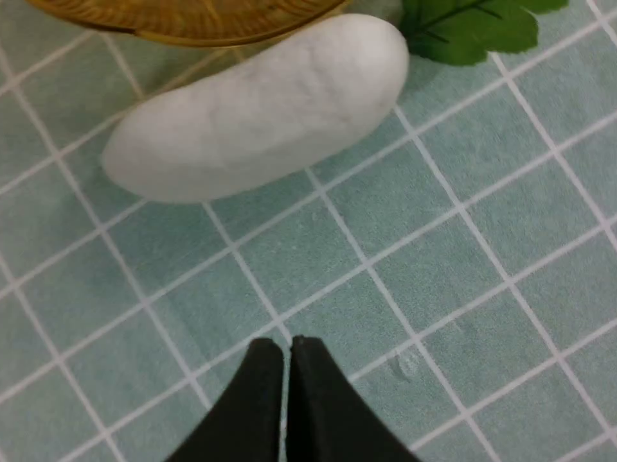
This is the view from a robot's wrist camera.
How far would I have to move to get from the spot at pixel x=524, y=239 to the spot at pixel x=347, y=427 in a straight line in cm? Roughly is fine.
21 cm
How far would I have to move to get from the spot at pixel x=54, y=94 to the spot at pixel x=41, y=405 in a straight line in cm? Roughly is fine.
15 cm
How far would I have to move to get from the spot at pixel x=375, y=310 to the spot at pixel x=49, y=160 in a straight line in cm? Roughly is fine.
17 cm
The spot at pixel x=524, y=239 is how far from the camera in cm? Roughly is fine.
27 cm
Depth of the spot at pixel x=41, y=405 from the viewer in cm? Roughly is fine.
26 cm
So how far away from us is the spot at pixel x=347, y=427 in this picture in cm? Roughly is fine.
8 cm
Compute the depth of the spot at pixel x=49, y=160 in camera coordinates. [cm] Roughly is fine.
27 cm
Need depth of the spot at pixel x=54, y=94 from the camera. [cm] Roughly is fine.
27 cm
